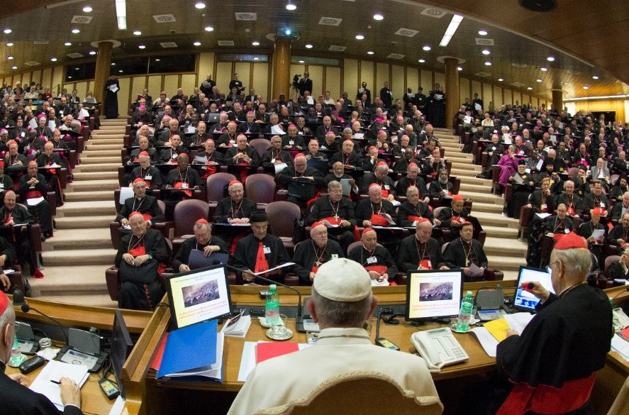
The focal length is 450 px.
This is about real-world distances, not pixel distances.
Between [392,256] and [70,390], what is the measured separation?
4.61m

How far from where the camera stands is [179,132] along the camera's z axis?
31.9ft

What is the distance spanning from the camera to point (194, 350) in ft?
7.49

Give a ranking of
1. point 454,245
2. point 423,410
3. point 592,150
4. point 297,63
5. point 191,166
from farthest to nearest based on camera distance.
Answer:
point 297,63
point 592,150
point 191,166
point 454,245
point 423,410

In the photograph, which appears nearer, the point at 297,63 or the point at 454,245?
the point at 454,245

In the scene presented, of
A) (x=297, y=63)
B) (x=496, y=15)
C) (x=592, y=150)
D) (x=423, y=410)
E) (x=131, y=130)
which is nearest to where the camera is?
(x=423, y=410)

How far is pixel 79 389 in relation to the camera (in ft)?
6.75

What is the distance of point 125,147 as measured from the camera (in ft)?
30.6

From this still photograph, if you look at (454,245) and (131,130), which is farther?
(131,130)

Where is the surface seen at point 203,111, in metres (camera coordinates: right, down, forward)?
(-3.04, -2.58, 12.07)

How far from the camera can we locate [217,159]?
25.9 feet

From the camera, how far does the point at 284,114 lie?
11.4 m

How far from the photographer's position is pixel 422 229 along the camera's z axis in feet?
17.7

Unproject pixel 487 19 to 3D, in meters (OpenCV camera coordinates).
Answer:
(0.98, -1.07, 2.74)

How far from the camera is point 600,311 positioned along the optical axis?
2.23 m

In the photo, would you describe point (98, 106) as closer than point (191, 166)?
No

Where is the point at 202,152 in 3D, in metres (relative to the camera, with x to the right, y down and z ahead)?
(-2.03, -0.97, 7.98)

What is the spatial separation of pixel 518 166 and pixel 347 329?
953cm

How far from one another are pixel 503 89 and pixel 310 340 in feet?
72.4

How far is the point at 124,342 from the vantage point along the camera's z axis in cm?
206

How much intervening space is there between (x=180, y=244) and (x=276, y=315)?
8.85 feet

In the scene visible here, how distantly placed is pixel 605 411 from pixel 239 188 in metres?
4.32

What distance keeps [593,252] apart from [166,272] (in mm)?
6360
